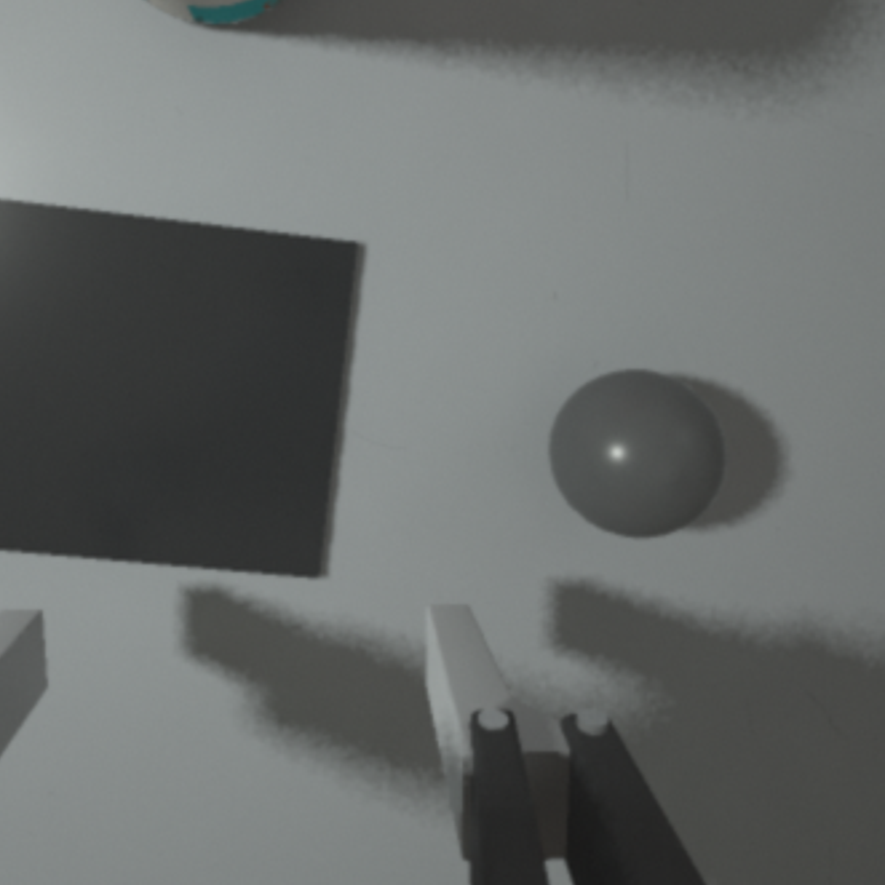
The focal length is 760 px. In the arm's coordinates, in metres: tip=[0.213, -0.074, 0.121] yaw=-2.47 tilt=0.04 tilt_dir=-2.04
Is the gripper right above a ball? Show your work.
Ball: pixel (637, 453)
Going straight down, the gripper lands at: (252, 570)
Offset right in the picture ≈ 0.085 m
Offset up in the picture ≈ 0.040 m
Picture right, in the arm's axes = (cos(yaw), sin(yaw)) = (cos(-2.47), sin(-2.47)) = (-0.783, -0.622)
Picture up, in the arm's axes = (-sin(yaw), cos(yaw)) = (0.622, -0.783)
Move = offset right × picture right + offset up × picture up = 0.085 × (-0.783, -0.622) + 0.040 × (0.622, -0.783) = (-0.042, -0.084) m
Goal = tip + move = (0.213, -0.074) + (-0.042, -0.084) = (0.171, -0.158) m
Length of the move = √((-0.042)² + (-0.084)²) = 0.094 m
Lined up (within 0.02 m)? 0.094 ≥ 0.02, so no
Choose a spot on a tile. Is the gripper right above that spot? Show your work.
Tile: pixel (161, 389)
Going straight down, the gripper lands at: (252, 570)
Offset right in the picture ≈ -0.021 m
Offset up in the picture ≈ 0.049 m
Picture right, in the arm's axes = (cos(yaw), sin(yaw)) = (cos(-2.47), sin(-2.47)) = (-0.783, -0.622)
Picture up, in the arm's axes = (-sin(yaw), cos(yaw)) = (0.622, -0.783)
Move = offset right × picture right + offset up × picture up = -0.021 × (-0.783, -0.622) + 0.049 × (0.622, -0.783) = (0.047, -0.025) m
Goal = tip + move = (0.213, -0.074) + (0.047, -0.025) = (0.260, -0.099) m
Length of the move = √(0.047² + (-0.025)²) = 0.053 m
Lined up (within 0.02 m)? 0.053 ≥ 0.02, so no
